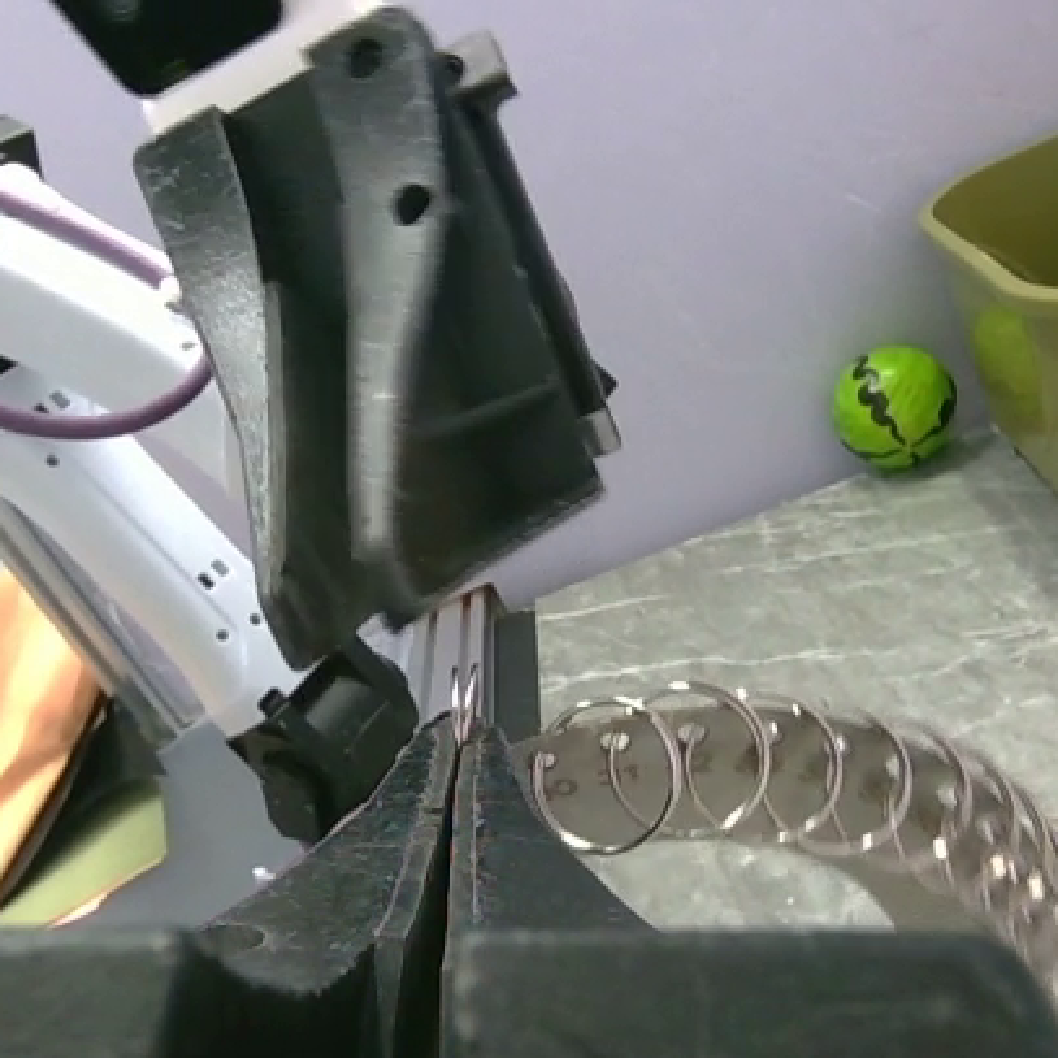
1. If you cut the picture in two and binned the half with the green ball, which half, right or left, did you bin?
right
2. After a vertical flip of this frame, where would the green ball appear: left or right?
right
